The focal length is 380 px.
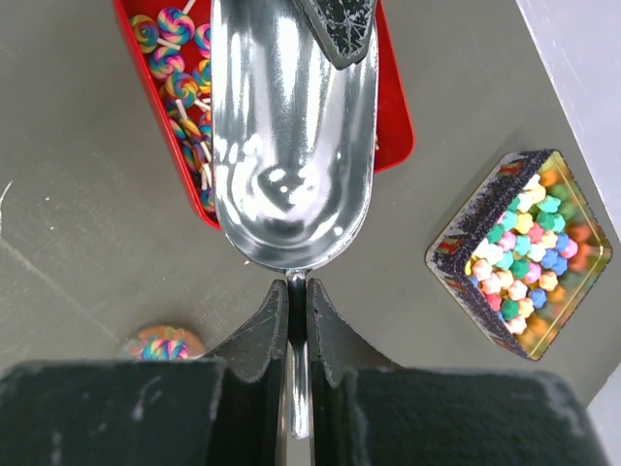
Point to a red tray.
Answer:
(390, 107)

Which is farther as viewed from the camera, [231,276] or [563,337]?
[563,337]

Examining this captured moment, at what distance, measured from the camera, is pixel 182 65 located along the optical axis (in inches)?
11.35

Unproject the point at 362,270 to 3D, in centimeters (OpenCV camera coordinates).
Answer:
(5.2, 3.4, 37.9)

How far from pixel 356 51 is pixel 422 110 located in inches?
11.11

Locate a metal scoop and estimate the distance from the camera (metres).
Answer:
[291, 146], 0.130 metres

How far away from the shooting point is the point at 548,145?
456 mm

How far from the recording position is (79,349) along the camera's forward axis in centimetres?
29.3

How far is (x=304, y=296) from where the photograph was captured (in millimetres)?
126

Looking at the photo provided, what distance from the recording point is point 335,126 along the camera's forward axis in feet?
0.433

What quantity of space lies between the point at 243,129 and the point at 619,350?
2.238ft

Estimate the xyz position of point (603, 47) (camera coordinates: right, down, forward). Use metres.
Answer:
(0.297, -0.192, 0.383)

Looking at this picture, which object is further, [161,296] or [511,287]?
[511,287]

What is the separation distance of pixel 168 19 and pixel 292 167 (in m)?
0.227

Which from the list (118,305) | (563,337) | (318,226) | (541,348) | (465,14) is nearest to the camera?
(318,226)

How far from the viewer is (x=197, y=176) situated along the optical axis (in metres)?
0.281

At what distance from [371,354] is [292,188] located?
0.068 meters

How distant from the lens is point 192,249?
0.315 m

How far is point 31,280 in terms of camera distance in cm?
27.5

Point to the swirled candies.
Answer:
[175, 53]
